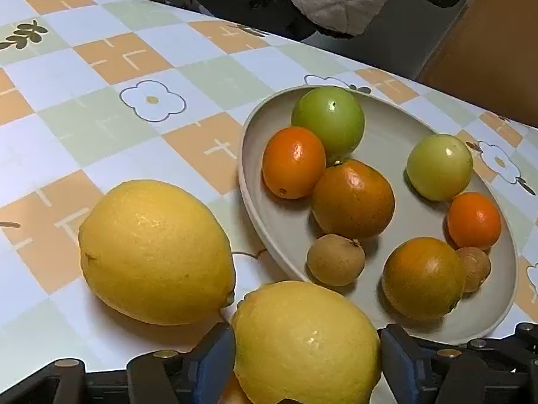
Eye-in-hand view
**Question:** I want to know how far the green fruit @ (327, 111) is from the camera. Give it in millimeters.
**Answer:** Depth: 261 millimeters.

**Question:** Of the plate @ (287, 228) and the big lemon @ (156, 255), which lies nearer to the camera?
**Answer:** The nearer one is the big lemon.

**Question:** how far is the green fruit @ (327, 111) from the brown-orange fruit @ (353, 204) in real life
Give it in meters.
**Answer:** That's roughly 0.067 meters.

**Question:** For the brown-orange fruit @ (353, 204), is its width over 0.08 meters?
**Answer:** No

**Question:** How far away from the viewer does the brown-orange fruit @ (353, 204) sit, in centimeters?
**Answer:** 22.6 centimeters from the camera.

